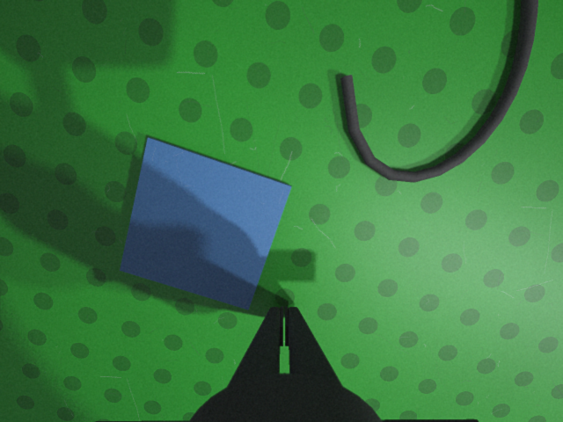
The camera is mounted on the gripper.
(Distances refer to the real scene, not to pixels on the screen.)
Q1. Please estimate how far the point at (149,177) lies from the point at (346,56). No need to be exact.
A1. 11 centimeters.

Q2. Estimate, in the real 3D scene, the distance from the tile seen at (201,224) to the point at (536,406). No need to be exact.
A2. 24 centimeters.

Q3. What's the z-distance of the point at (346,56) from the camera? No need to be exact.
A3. 12 centimeters.

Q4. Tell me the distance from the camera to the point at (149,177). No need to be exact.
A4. 13 centimeters.

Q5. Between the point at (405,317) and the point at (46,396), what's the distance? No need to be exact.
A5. 24 centimeters.

